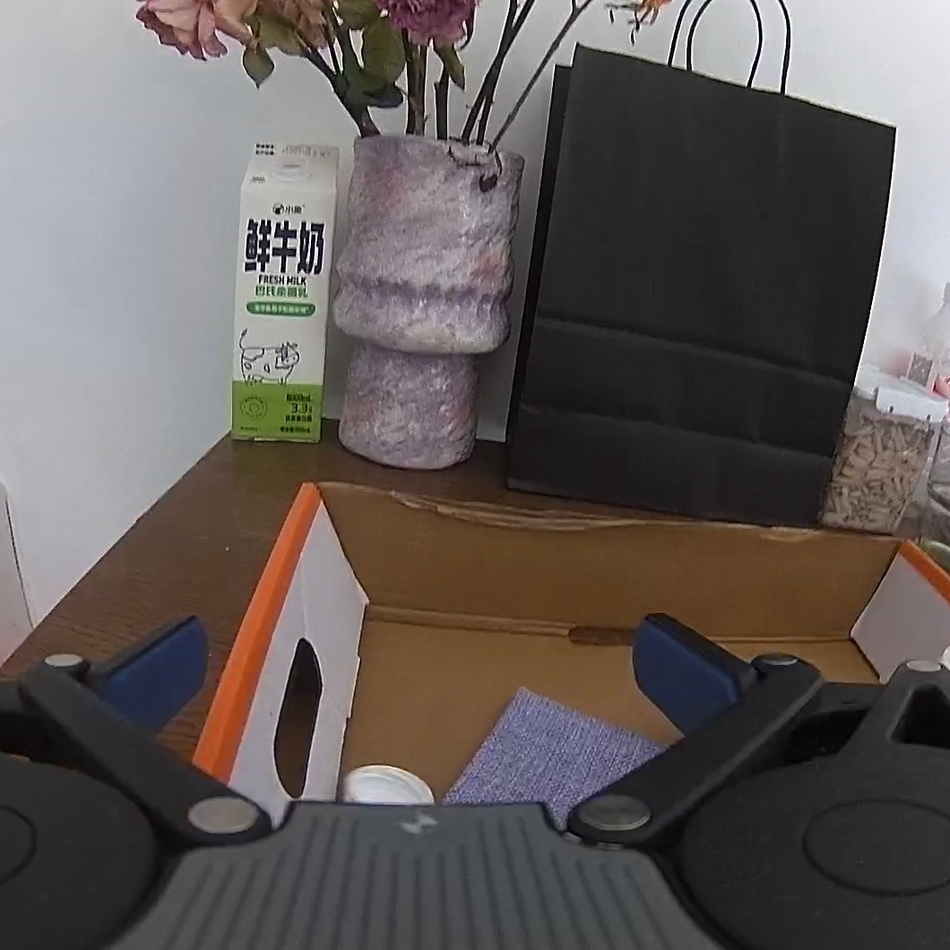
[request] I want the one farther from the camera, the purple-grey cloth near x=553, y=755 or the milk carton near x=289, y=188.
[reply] My answer is the milk carton.
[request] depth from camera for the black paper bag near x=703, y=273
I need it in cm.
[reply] 42.7 centimeters or so.
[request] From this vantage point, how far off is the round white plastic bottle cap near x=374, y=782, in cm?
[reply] Around 21.7 centimeters.
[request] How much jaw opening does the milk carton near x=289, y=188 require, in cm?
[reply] Close to 7.0 centimeters.
